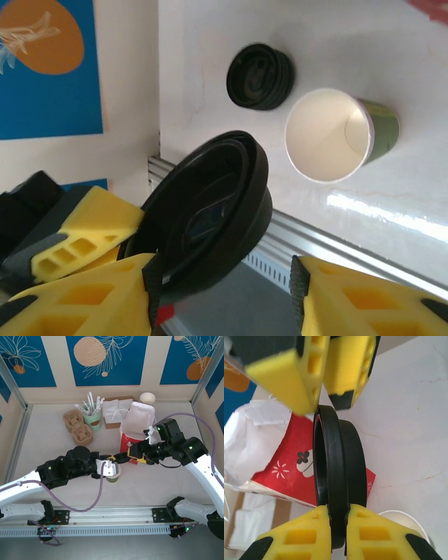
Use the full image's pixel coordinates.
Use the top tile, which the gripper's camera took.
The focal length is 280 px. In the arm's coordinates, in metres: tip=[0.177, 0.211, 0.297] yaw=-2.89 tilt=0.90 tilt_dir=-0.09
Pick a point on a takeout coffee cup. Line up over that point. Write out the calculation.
Takeout coffee cup: at (342, 133)
Spot straight below the gripper: (232, 263)
Error right in the image: about -0.107 m, after correcting for the viewing angle (in raw pixels, the point is right of the landing spot)
Error up in the image: about 0.025 m
Image right, in the arm's axes = (cos(yaw), sin(yaw)) = (cos(-2.89), sin(-2.89)) = (-0.969, -0.249)
Image up, in the arm's axes = (-sin(yaw), cos(yaw)) = (0.249, -0.969)
Move = error right * image right + error up * image up = -0.107 * (-0.969, -0.249) + 0.025 * (0.249, -0.969) = (0.110, 0.002) m
New position = tip + move = (0.177, 0.211) + (0.110, 0.002) = (0.287, 0.213) m
Distance to move = sqrt(0.110^2 + 0.002^2) = 0.110 m
Already lined up (within 0.02 m)? 0.110 >= 0.02, so no
